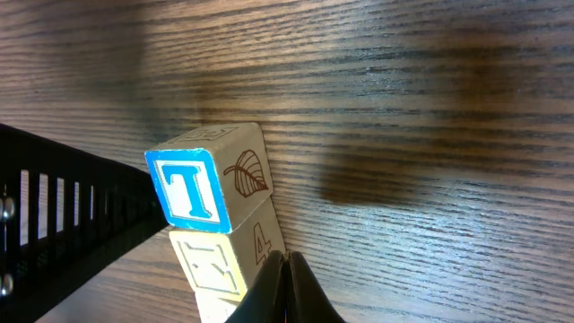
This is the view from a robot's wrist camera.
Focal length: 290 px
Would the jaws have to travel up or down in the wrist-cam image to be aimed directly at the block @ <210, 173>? Up
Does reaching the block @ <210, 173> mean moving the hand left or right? Left
